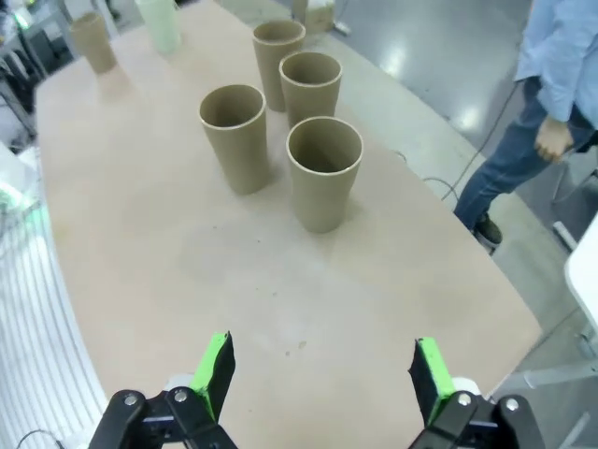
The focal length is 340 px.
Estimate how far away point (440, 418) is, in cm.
7.4
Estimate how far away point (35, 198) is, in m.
0.687
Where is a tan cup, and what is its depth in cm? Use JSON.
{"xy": [324, 147], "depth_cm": 42.3}
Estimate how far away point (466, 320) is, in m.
0.429
